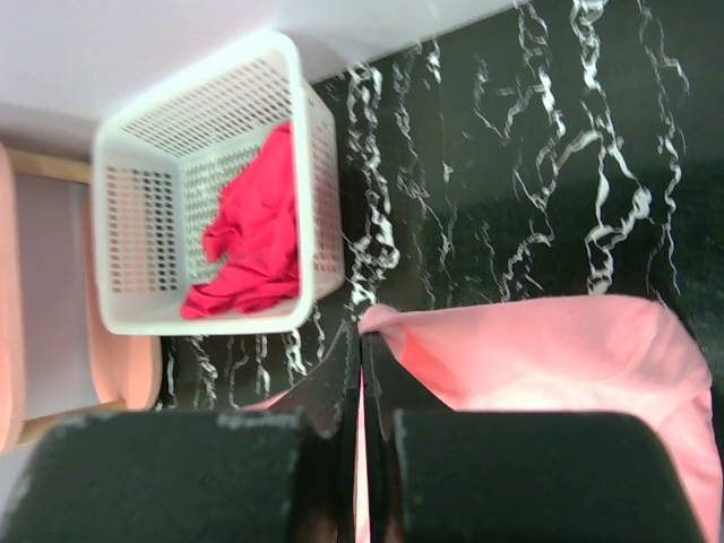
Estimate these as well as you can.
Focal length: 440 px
Q: Distance of the surface at (111, 353) relative to the surface at (147, 420) (millimeters)?
A: roughly 754 millimeters
Q: please estimate depth for the surface at (362, 22)
I need it in millimeters.
A: roughly 388 millimeters
Q: depth of the surface at (230, 143)
I need it in millimeters.
A: roughly 553 millimeters
Q: Along the viewing direction, how far away is the surface at (626, 165) (millimeters)?
A: roughly 330 millimeters
Q: Range to the surface at (147, 420) (millimeters)?
A: roughly 34 millimeters
Q: Find the depth of the surface at (112, 54). I need it in millimeters.
A: roughly 406 millimeters
Q: Camera-to-surface at (98, 186) range (millimeters)?
A: roughly 549 millimeters
